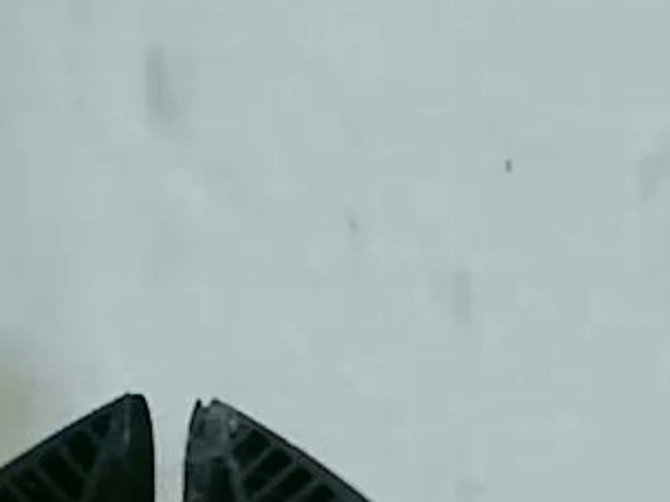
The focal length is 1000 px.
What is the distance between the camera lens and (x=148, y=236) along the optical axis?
0.16m

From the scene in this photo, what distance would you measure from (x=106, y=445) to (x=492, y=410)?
82 millimetres

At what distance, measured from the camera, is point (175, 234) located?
0.518 ft

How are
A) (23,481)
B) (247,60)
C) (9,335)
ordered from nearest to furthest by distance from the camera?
(23,481) < (9,335) < (247,60)

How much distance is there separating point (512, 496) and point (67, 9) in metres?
0.11

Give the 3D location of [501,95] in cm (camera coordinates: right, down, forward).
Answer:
(3.0, -2.8, 19.3)

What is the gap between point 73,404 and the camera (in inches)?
5.71

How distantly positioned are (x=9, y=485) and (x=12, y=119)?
0.07 metres

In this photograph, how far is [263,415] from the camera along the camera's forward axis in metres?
0.16

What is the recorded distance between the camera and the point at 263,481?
114mm

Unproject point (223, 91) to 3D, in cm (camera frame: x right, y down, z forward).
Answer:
(-1.8, -2.7, 16.7)

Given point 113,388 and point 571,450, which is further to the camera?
point 571,450

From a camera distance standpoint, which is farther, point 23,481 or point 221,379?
point 221,379

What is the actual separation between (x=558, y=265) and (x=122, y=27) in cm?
8.9

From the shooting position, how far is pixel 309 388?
16.4cm

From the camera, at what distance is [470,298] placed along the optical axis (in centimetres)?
18.1

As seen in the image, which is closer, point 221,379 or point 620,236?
point 221,379

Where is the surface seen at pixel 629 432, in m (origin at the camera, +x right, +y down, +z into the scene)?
(0.053, 0.033, 0.191)

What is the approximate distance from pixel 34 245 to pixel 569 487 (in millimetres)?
103

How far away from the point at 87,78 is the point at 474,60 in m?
0.07

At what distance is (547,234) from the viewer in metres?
0.19

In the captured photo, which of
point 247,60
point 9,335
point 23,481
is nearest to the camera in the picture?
point 23,481

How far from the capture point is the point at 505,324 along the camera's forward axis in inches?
7.22
